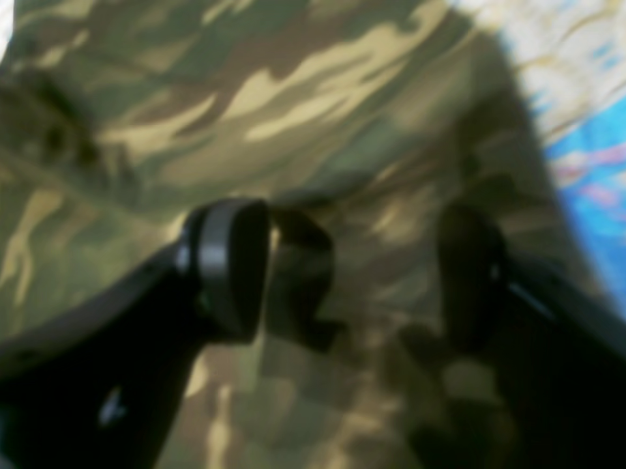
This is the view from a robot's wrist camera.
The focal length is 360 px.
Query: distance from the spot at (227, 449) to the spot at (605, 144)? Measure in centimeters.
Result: 19.3 cm
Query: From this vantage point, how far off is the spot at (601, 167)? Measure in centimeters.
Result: 12.6 cm
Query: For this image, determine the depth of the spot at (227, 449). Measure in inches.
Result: 6.0 in
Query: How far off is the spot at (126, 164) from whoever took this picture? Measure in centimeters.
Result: 16.7 cm
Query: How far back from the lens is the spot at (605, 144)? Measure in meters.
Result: 0.126 m
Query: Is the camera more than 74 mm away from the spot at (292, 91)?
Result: Yes
